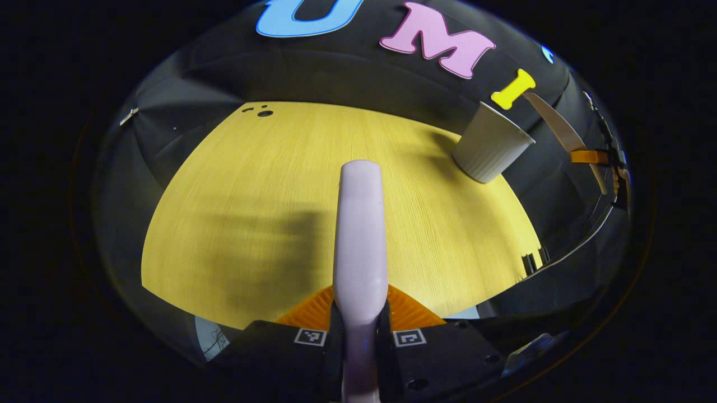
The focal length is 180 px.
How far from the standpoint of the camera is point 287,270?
9.12 inches

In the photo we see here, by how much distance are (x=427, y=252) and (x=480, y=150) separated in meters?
0.42

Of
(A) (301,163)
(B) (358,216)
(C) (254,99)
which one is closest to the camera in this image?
(B) (358,216)

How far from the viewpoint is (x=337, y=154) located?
0.42m

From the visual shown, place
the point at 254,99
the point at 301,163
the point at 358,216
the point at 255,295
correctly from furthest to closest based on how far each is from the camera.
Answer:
1. the point at 254,99
2. the point at 301,163
3. the point at 255,295
4. the point at 358,216

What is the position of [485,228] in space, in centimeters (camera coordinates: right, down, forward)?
(33.0, 6.7, 37.7)

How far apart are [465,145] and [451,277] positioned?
1.585 ft

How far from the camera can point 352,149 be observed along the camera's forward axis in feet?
1.46

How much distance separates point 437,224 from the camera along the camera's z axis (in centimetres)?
34.8

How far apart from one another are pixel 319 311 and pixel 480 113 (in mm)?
661

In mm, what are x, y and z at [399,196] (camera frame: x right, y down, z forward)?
(89, -22, 374)

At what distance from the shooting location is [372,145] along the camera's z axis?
18.94 inches

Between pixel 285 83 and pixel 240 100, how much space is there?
0.24 metres

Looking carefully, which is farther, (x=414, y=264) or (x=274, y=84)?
(x=274, y=84)

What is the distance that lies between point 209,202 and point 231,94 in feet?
2.08

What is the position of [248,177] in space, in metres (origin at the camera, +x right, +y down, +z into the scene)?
(-0.227, -0.065, 0.320)

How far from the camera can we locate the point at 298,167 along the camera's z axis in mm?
366

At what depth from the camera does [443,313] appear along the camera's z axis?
226mm

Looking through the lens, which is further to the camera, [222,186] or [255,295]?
[222,186]

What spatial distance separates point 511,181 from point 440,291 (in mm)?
965

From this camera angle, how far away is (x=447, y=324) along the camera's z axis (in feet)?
0.21

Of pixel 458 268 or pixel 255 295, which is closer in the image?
pixel 255 295

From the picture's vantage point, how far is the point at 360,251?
0.12m
